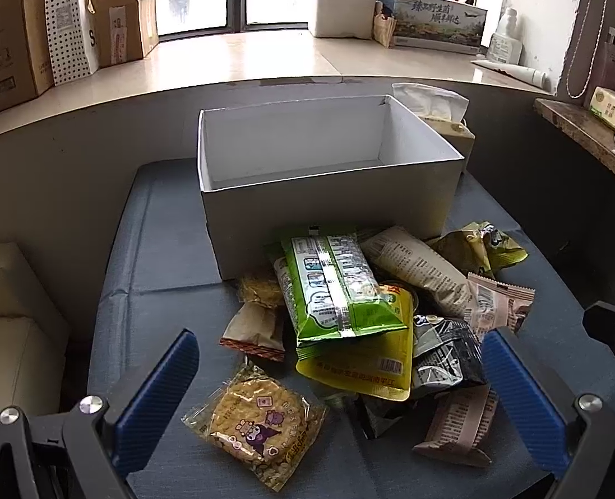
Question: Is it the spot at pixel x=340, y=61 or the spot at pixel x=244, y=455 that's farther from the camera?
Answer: The spot at pixel x=340, y=61.

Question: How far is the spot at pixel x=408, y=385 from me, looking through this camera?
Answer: Roughly 245 millimetres.

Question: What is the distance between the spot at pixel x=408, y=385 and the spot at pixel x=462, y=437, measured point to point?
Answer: Roughly 65 millimetres.

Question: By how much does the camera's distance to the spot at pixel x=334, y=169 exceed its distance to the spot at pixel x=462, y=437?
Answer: Roughly 317 millimetres.

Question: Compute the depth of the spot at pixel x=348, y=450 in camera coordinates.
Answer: Roughly 252 millimetres.

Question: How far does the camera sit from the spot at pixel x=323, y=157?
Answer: Roughly 536 millimetres.

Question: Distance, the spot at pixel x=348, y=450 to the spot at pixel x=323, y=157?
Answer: Roughly 425 millimetres.

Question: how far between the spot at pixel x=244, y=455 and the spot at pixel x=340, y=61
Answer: Roughly 670 millimetres.

